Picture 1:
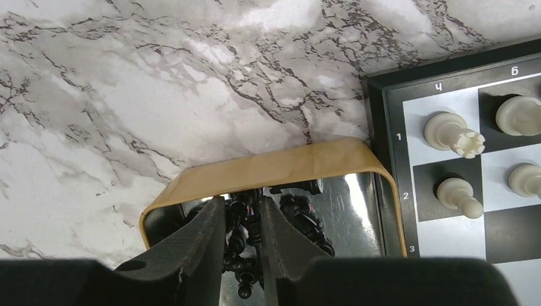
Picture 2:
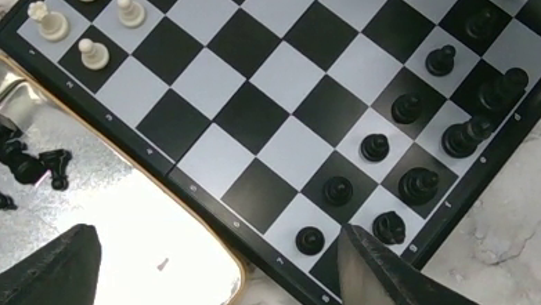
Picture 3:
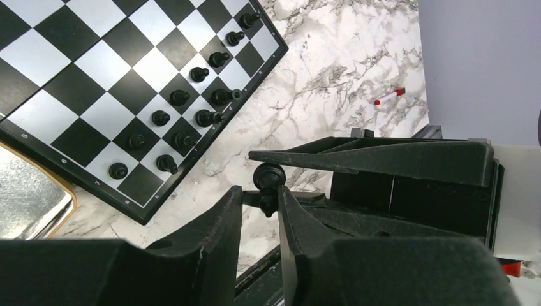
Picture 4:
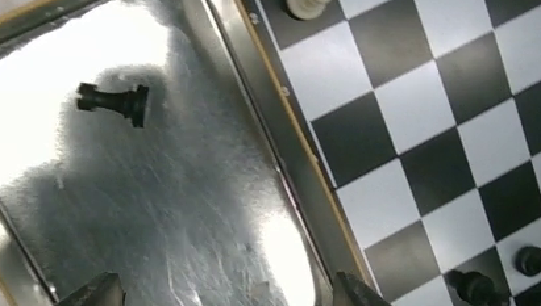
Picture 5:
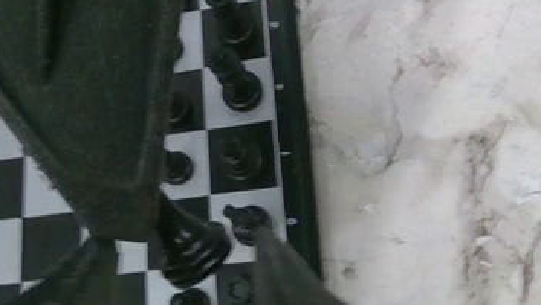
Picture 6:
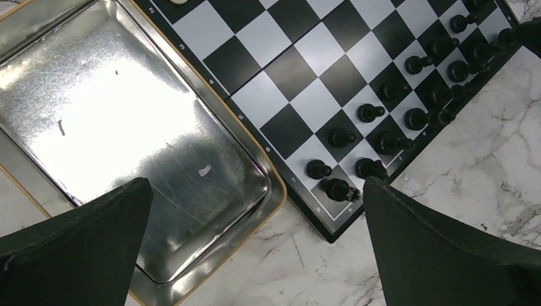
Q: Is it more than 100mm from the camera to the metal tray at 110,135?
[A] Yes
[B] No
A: [A]
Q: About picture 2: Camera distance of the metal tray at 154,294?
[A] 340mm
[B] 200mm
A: [A]
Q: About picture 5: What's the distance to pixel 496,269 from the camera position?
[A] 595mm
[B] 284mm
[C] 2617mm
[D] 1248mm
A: [B]
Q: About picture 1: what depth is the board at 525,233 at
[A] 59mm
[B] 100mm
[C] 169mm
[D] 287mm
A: [C]
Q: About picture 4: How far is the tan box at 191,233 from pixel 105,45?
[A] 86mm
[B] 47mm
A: [A]
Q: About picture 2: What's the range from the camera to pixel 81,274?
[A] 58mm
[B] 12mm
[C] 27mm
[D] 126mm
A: [D]
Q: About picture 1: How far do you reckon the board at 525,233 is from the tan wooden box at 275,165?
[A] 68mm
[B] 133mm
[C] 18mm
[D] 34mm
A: [B]
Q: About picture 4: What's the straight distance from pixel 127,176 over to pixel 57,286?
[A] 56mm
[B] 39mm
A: [A]
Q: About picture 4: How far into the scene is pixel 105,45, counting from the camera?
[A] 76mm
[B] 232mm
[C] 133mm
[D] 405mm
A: [B]
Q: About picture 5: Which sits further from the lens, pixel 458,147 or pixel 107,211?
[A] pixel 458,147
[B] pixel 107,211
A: [A]
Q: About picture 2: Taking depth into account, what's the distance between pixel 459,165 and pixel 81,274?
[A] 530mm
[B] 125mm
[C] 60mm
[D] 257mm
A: [D]
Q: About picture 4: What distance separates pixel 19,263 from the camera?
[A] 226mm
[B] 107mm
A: [A]
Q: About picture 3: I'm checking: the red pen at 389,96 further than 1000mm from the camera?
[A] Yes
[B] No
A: [B]
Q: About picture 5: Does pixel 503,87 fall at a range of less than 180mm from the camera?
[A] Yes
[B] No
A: [B]
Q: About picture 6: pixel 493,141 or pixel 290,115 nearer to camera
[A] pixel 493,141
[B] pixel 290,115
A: [B]
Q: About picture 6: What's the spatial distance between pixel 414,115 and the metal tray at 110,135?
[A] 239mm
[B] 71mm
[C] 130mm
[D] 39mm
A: [A]
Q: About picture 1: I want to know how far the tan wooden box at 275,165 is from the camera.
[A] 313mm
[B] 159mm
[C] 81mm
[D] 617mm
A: [B]
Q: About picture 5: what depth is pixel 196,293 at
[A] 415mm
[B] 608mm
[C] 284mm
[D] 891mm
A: [C]
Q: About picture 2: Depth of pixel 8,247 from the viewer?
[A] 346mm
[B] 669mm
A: [A]
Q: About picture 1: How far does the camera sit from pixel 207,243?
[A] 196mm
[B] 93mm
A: [B]
